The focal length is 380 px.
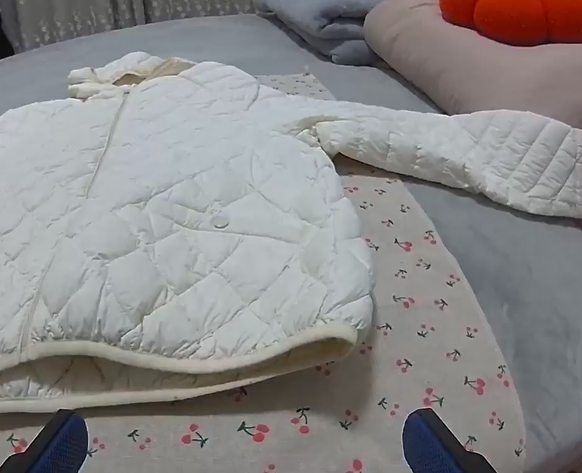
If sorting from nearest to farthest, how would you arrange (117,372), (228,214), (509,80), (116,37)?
1. (117,372)
2. (228,214)
3. (509,80)
4. (116,37)

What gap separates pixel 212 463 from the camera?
0.611 feet

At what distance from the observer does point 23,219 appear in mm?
305

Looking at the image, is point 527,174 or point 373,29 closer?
point 527,174

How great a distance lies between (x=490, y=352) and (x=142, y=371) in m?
0.26

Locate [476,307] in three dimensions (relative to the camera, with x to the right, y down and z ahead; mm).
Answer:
(162, 56, 302)

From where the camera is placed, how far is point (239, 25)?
1.23 meters

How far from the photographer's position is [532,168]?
1.362 ft

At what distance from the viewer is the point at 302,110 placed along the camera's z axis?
0.50 metres

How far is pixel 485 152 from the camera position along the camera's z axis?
0.46 meters

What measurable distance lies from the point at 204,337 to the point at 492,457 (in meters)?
0.21

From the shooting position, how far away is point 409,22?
2.258ft

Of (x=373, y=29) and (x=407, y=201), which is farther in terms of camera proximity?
(x=373, y=29)

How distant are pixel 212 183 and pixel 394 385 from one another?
0.24 meters

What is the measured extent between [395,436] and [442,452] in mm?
148

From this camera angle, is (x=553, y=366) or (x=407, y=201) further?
(x=407, y=201)

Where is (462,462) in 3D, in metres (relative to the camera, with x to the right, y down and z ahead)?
(0.044, 0.053, 0.075)

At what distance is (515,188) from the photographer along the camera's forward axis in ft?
1.40

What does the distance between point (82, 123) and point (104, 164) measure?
0.11m

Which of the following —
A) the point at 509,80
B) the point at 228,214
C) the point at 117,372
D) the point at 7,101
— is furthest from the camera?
the point at 7,101

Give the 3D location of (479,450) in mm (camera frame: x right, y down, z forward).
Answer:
(130, 134, 203)

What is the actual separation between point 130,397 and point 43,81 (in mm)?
929

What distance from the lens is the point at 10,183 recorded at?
0.36 meters
